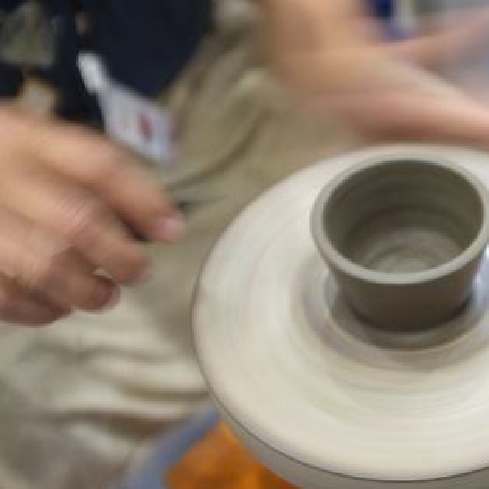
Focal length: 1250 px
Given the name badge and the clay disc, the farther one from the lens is the name badge.
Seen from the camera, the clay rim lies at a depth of 58.2 centimetres.
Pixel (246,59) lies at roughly 91.7 centimetres from the camera.
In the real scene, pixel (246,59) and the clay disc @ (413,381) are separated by 39.3 centimetres, point to point.
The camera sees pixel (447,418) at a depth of 59.2 centimetres.
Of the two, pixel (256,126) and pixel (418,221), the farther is pixel (256,126).
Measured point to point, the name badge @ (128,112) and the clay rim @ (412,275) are 42.3 centimetres apart.
